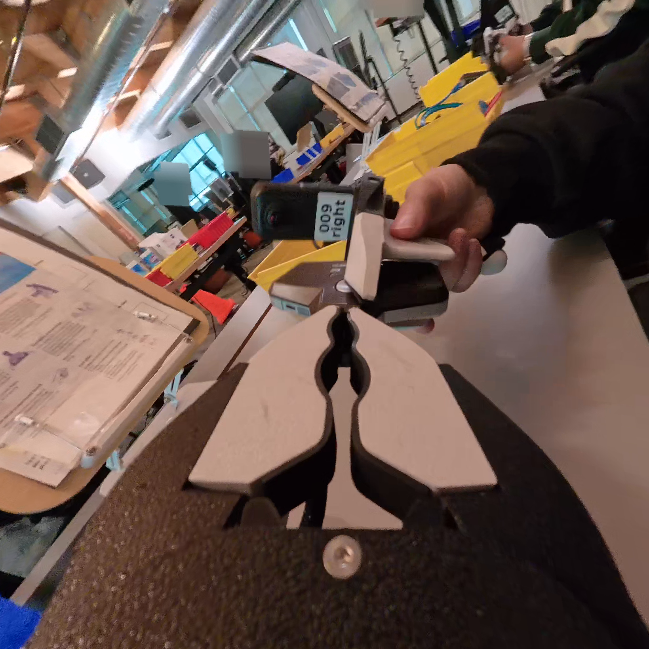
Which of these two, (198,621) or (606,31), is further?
(606,31)

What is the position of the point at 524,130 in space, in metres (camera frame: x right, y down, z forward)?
(0.157, -0.151, 0.245)

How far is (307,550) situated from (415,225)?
172mm

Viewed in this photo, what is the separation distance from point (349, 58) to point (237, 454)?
2576 mm

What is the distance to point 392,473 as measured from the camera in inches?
2.52

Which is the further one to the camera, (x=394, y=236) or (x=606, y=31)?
(x=606, y=31)

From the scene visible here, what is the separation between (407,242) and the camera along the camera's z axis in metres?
0.177

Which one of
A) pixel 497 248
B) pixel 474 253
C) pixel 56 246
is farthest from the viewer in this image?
pixel 56 246

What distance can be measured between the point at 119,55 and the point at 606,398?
522.2 cm

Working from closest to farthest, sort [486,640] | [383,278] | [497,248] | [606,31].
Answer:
[486,640] < [383,278] < [497,248] < [606,31]

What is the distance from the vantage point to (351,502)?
255 millimetres

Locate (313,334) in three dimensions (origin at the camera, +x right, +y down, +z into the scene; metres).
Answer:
(-0.003, 0.003, 0.108)

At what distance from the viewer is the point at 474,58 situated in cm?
115.2

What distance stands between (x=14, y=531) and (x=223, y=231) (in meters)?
2.899

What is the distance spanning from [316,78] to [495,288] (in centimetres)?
112.3

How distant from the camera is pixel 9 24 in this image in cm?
366.9

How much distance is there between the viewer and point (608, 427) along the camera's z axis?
18.4 centimetres

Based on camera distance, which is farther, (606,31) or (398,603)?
(606,31)

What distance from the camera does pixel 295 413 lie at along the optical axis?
7.8 cm

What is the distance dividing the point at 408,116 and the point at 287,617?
5.840 metres

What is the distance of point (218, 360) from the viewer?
68.7 cm

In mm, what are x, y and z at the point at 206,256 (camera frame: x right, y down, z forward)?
(-737, -427, 2098)

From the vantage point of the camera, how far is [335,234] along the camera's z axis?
0.283m
